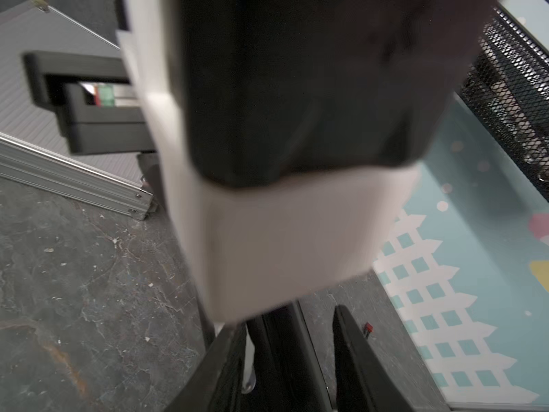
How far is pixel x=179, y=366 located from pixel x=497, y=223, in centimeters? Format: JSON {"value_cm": 57.7}
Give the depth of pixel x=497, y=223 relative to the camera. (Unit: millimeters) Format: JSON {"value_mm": 426}
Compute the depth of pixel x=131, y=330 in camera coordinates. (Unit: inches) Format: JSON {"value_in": 10.0}
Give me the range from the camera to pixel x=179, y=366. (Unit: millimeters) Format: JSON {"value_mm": 265}
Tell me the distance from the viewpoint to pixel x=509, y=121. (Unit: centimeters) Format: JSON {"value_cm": 29.1}
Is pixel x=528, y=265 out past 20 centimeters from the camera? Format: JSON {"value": true}
